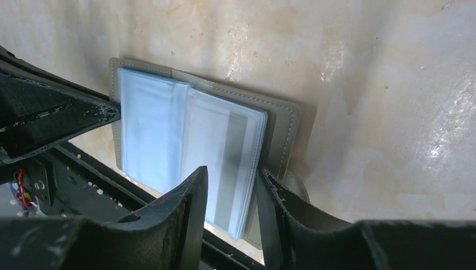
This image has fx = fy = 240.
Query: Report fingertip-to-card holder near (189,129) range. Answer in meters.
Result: Roughly 0.046 metres.
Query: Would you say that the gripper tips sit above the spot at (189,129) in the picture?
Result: No.
